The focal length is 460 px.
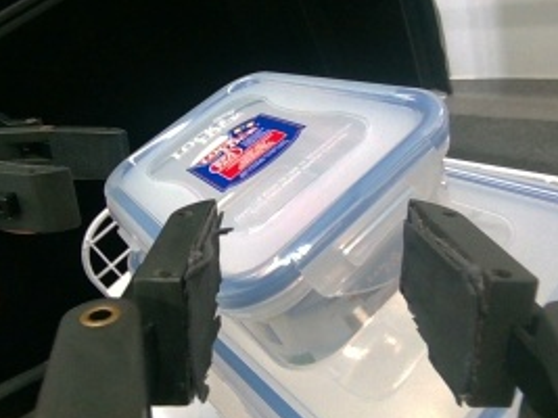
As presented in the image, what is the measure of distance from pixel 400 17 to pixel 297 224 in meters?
1.376

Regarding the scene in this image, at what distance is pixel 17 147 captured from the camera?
0.207 metres

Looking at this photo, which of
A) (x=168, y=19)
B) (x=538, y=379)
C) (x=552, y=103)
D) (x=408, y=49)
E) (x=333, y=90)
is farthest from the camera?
(x=552, y=103)

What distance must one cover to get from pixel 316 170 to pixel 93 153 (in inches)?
5.11

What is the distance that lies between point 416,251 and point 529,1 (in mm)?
1714

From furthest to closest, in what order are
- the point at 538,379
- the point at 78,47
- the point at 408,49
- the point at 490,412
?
the point at 408,49, the point at 78,47, the point at 490,412, the point at 538,379

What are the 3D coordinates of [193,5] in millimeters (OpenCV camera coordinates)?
(-234, -557, 1234)

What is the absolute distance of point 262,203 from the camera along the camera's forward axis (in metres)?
0.122

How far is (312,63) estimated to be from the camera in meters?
1.422

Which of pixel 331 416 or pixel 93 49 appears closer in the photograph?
pixel 331 416

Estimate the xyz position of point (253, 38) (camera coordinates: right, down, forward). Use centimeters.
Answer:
(-7.8, -52.9, 140.9)

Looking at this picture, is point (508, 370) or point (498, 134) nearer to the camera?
point (508, 370)

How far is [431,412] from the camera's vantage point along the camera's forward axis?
123 mm

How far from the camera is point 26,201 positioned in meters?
0.160

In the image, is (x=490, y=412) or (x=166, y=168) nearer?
(x=490, y=412)

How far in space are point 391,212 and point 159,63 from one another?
48.03 inches

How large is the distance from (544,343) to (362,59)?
1454mm

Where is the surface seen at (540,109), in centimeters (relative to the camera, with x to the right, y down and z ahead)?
(91.9, -35.0, 160.3)

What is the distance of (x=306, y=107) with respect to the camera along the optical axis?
167mm

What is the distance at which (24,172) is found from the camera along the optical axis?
0.524ft

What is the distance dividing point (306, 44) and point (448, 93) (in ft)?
2.669

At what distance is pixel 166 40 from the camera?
1.206 meters

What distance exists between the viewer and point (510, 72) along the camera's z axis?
1680 millimetres
